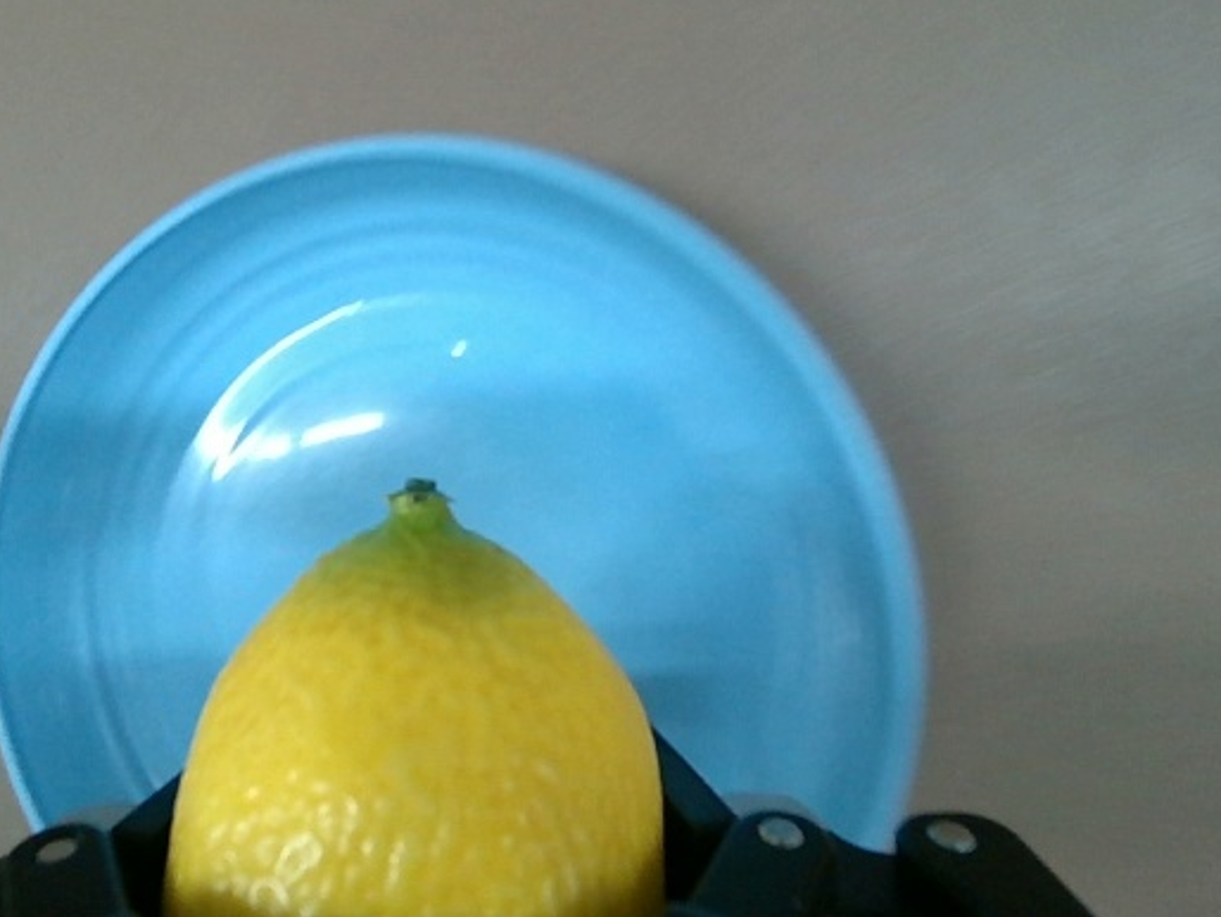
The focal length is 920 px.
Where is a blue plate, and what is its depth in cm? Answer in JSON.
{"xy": [742, 435], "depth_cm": 18.0}
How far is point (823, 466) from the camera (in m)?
0.171
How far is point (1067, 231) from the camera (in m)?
0.176
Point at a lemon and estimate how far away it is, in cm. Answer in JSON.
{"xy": [421, 754], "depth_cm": 9.3}
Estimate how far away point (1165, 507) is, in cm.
17.3
